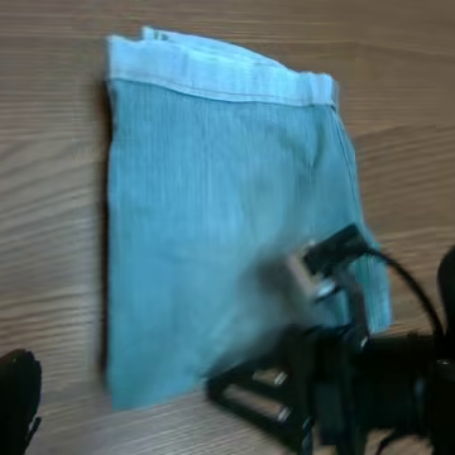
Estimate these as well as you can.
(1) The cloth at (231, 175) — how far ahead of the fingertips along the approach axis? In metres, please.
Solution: Approx. 0.288 metres
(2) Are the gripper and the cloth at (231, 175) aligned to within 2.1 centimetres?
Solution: No
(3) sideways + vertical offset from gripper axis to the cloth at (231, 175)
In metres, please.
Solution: 0.004 metres to the left / 0.049 metres down
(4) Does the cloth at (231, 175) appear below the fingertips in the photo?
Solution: No
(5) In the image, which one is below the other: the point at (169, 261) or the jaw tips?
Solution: The jaw tips
